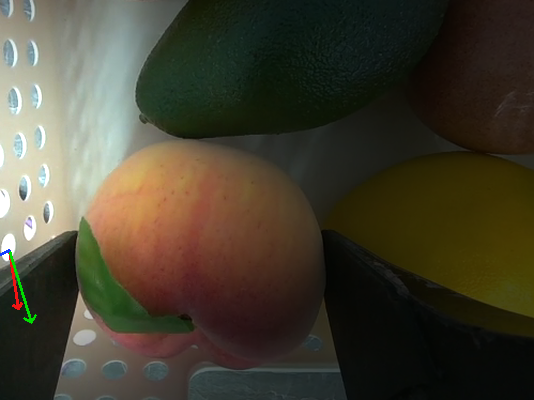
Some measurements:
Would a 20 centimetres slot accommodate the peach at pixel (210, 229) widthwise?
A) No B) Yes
B
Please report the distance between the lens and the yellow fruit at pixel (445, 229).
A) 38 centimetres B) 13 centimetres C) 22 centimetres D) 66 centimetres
B
